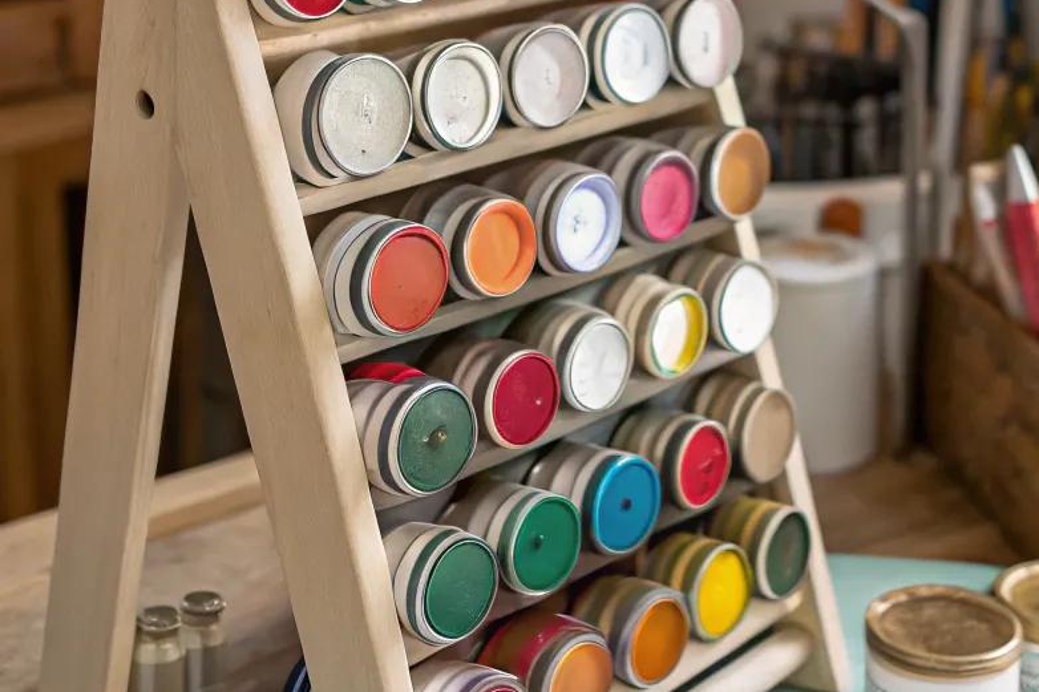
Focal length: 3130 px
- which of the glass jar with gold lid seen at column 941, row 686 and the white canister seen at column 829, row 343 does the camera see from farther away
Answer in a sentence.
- Of the glass jar with gold lid seen at column 941, row 686 and the white canister seen at column 829, row 343, the camera is farther from the white canister.
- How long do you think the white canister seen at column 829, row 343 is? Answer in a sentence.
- A ruler laid along the white canister seen at column 829, row 343 would read about 0.11 m.
